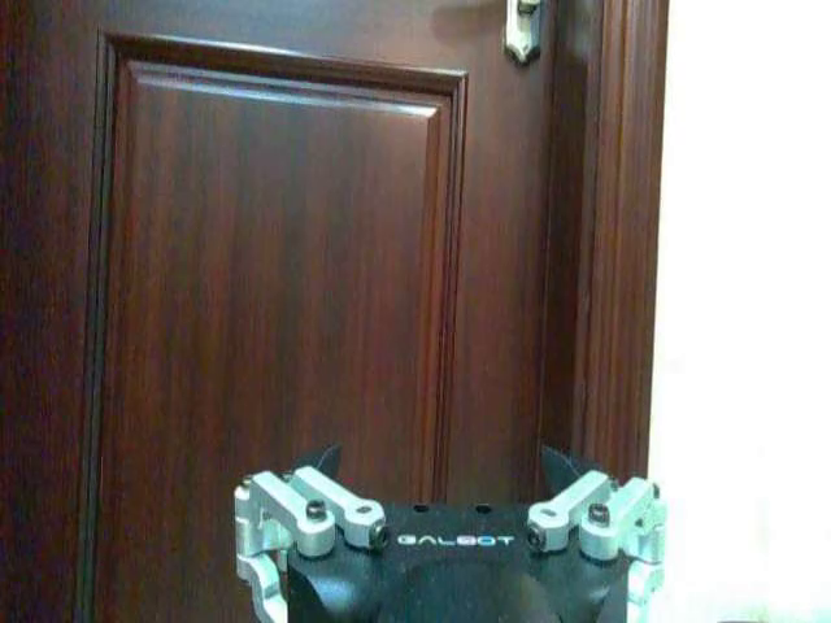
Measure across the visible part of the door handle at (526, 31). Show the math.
Physical size ≈ 4.3 cm
Opposite edges: (505, 31), (539, 32)
Size in pixels = √((539 - 505)² + (32 - 31)²) = 34 px
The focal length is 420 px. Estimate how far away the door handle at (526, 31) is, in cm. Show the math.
Depth = focal length × physical size / size in pixels = 420 × 4.3 / 34 = 53.1 cm
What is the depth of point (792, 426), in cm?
46.5
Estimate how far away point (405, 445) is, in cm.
53.4
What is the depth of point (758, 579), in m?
0.457
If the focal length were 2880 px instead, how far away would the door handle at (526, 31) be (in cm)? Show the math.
Depth = focal length × physical size / size in pixels = 2880 × 4.3 / 34 = 364.2 cm
